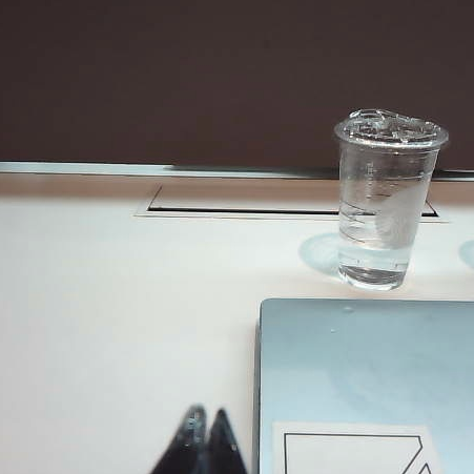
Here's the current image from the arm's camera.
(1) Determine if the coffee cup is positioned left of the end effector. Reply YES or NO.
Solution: NO
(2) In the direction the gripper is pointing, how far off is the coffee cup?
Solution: Looks like 12.0in.
